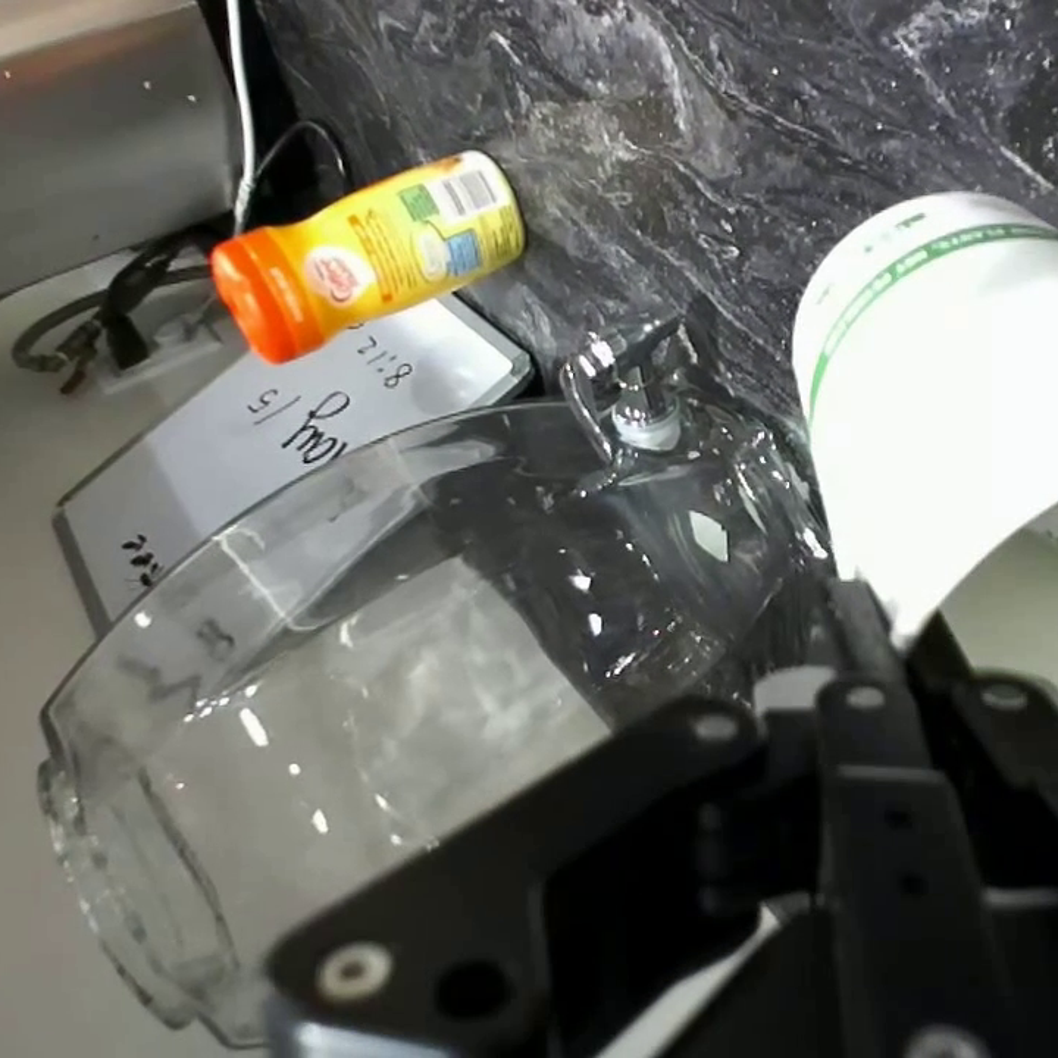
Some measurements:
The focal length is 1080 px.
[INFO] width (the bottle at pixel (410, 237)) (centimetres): 6.8
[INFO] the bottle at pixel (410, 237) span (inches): 6.8
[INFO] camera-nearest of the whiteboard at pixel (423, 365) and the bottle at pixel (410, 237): bottle
